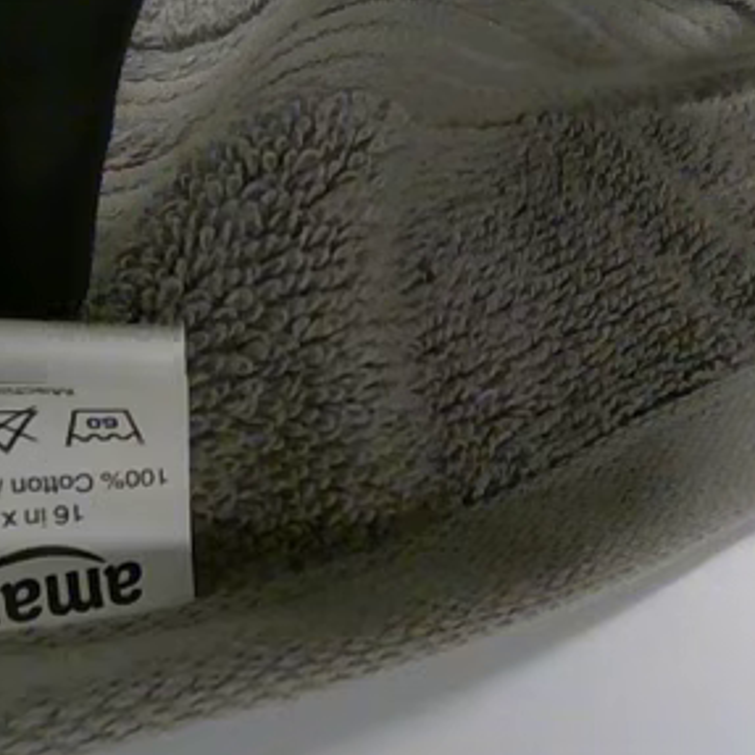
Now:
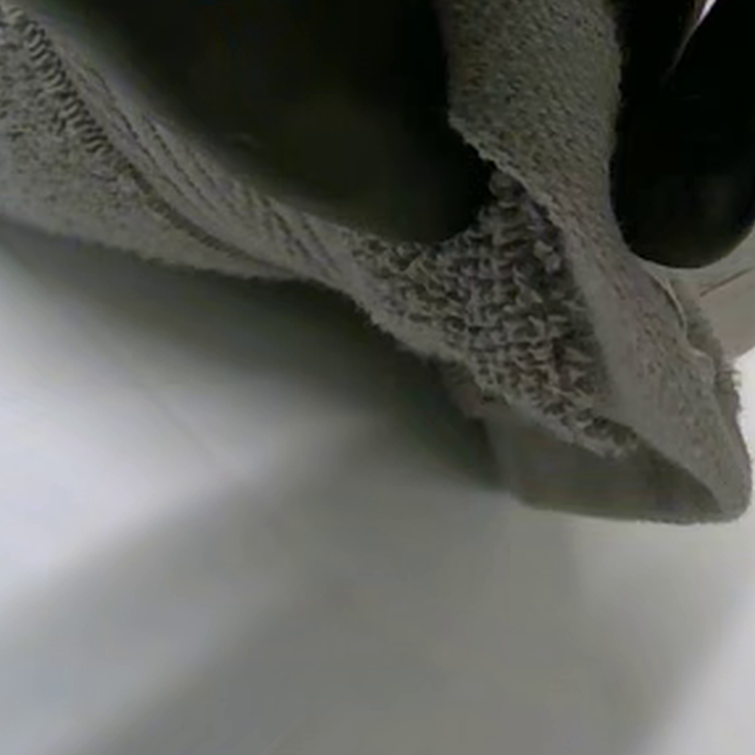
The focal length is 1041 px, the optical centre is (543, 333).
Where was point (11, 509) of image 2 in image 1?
out of view
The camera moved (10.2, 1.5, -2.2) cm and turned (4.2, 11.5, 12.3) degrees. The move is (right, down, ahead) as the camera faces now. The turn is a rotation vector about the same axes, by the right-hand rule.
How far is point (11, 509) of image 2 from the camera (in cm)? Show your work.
Same point in image 1: out of view, so can't triangulate
Estimated depth ~ 16.6 cm
